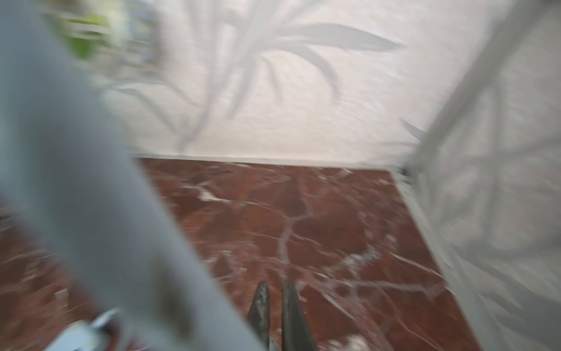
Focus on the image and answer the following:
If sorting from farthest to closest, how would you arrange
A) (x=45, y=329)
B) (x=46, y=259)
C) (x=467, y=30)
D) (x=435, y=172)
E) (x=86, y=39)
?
(x=435, y=172)
(x=467, y=30)
(x=46, y=259)
(x=86, y=39)
(x=45, y=329)

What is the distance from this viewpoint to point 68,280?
0.985 feet

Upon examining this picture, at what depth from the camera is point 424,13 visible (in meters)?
0.326

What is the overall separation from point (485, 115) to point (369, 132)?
0.198 meters

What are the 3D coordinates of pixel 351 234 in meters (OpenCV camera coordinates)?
(0.149, 0.104, 0.379)

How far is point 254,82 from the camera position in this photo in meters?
0.402

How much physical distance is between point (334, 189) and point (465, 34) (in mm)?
342

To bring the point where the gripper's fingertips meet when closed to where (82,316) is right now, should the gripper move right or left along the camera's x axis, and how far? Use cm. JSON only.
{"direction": "left", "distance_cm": 26.7}

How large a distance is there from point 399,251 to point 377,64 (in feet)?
1.089

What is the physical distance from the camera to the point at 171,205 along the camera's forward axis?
1.303 ft

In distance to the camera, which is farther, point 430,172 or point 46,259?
point 430,172

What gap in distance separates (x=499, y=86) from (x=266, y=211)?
47.2 centimetres

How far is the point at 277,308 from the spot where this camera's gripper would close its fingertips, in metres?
0.237

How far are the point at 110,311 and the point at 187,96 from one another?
1.209ft

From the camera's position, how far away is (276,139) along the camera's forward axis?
494 millimetres

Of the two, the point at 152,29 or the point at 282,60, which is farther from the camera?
the point at 282,60

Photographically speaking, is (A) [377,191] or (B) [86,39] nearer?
(B) [86,39]

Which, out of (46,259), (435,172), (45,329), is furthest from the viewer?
(435,172)

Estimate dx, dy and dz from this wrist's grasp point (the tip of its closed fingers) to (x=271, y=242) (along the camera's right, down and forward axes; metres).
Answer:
(-0.005, 0.062, 0.263)

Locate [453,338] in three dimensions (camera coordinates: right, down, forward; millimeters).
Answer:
(256, 215, 280)

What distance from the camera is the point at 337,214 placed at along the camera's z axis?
1.338 feet

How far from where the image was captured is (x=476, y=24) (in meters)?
0.333

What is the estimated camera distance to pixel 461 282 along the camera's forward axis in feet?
1.192

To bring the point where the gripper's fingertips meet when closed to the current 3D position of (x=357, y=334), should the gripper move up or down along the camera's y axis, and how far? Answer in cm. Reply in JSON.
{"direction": "down", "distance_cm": 15.7}

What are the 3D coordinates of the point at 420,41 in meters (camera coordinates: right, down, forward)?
(0.262, -0.226, 0.352)

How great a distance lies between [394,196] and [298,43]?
364 mm

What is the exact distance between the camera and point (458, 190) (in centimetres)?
41.7
